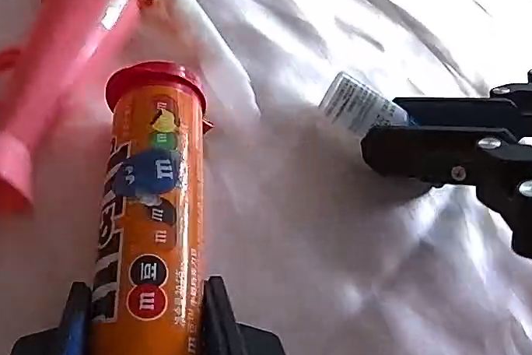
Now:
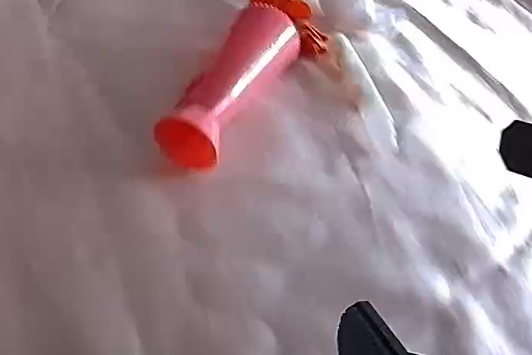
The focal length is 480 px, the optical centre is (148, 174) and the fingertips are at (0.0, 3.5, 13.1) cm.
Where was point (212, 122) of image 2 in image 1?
[12, 145]
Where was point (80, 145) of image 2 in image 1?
out of view
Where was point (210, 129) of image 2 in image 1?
[5, 159]
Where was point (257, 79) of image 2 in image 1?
[77, 67]
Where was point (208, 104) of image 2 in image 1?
[9, 120]
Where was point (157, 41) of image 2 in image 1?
out of view
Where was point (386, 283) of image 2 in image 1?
[268, 306]
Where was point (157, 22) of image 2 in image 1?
out of view
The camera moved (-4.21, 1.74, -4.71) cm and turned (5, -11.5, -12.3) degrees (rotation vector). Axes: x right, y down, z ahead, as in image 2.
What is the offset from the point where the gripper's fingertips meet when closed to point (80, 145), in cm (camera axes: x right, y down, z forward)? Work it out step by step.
Same point in image 1: out of view, so can't triangulate
Depth by eye: about 20.3 cm
Right of the camera = (x - centre x) * depth / focal length = (80 - 148) * 20.3 / 480 = -2.9 cm
Down from the camera = (y - centre y) * depth / focal length = (145 - 174) * 20.3 / 480 = -1.2 cm
From the fingertips = (right, down, depth) - fingertips = (-2.9, -1.2, 20.3) - (0.0, 3.5, 13.1) = (-2.9, -4.7, 7.2) cm
Would closing now pinch that exact spot? no
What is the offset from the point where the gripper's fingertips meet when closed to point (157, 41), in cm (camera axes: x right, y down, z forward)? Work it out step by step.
Same point in image 1: out of view, so can't triangulate
Depth by eye: about 25.3 cm
Right of the camera: about 0.5 cm
Down from the camera: about -7.2 cm
From the fingertips = (right, down, depth) - fingertips = (0.5, -7.2, 25.3) - (0.0, 3.5, 13.1) = (0.5, -10.7, 12.2) cm
Would closing now pinch that exact spot? no
